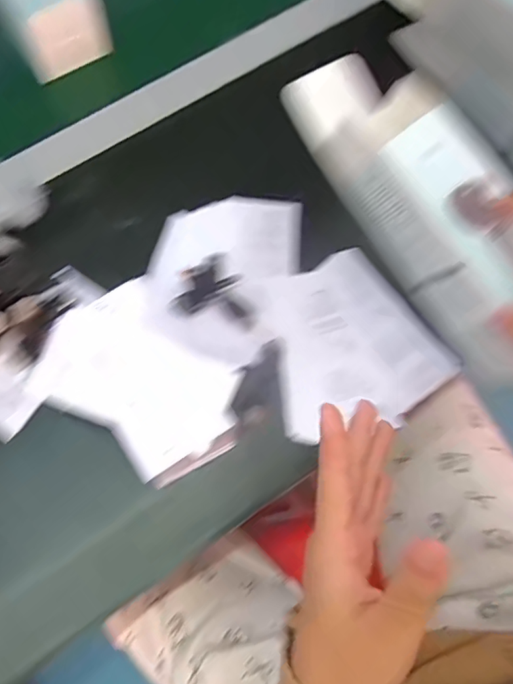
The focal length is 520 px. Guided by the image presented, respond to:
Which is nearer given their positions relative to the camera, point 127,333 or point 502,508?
point 127,333

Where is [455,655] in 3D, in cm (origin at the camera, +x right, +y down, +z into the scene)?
(14.3, 22.7, 37.5)

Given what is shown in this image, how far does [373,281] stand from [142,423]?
205mm

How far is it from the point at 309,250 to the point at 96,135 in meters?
0.194

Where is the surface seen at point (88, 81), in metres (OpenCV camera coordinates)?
(-0.158, -0.241, 0.481)

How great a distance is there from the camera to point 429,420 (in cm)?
52.2

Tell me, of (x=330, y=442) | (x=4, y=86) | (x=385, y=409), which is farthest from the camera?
(x=4, y=86)

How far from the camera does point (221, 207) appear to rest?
15.64 inches

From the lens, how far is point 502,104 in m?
0.418

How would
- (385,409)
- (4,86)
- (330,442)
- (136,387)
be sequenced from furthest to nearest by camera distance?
(4,86), (385,409), (136,387), (330,442)

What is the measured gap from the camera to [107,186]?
413mm

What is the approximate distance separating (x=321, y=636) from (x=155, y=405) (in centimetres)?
15.6

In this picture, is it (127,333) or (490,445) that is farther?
(490,445)

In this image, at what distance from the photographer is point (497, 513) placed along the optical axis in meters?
0.485

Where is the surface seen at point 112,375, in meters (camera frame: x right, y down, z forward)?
(-0.090, 0.021, 0.314)

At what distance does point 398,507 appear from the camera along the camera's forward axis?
519 mm

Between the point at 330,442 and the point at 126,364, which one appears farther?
the point at 126,364

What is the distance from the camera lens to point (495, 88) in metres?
0.411

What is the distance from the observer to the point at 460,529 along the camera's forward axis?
48.9 cm

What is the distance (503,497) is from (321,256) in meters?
0.288

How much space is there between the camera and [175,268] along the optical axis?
14.40 inches

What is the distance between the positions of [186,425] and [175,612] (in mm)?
234

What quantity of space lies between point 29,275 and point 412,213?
25.3 cm
